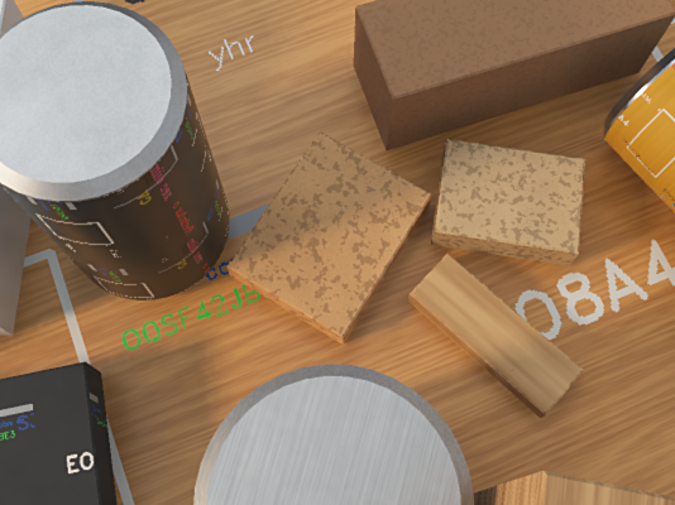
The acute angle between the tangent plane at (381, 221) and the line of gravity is 90°.
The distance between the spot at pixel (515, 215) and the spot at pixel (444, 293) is 0.042m.
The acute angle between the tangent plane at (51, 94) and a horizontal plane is 0°.
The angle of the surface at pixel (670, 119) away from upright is 42°.
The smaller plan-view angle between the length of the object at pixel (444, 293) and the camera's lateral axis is 43°.
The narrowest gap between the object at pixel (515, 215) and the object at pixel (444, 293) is 0.006m.
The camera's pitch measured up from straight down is 17°.
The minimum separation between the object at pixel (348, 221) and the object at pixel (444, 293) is 0.013m.
